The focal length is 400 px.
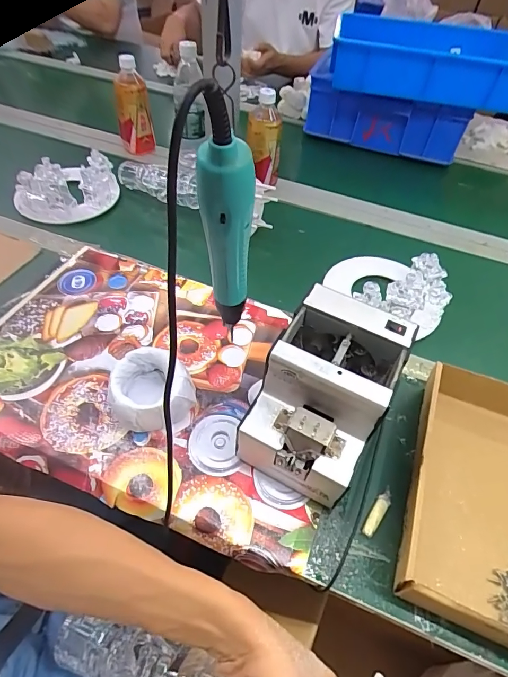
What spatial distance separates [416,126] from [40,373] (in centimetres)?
94.6

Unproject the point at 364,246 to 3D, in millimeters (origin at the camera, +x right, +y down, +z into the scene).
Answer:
(219, -183, 794)

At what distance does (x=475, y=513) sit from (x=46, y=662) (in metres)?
0.506

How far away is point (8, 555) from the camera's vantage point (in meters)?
0.311

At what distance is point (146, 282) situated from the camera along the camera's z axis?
2.167ft

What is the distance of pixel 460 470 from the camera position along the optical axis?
1.604 feet

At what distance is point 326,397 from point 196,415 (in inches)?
7.36

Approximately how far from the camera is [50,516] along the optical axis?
1.100 ft

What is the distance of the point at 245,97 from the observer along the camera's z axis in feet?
3.877

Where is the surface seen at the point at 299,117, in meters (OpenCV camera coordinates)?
(0.123, -0.599, 1.079)

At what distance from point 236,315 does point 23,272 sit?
1.373ft

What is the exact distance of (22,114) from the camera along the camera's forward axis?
3.098ft

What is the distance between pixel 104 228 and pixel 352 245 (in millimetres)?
493

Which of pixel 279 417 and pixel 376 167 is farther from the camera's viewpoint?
pixel 376 167

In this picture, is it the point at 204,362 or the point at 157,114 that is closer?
the point at 204,362

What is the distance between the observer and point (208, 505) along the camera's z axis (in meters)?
0.440

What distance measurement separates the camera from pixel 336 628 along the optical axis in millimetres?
633

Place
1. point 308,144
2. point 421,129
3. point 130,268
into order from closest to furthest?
point 130,268, point 421,129, point 308,144

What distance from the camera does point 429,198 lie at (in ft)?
3.638

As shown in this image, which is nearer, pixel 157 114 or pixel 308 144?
pixel 308 144

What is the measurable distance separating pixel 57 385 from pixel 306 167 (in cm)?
85.8

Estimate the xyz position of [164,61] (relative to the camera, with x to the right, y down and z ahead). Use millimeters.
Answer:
(-267, -823, 1183)

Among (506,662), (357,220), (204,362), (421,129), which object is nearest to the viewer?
(506,662)
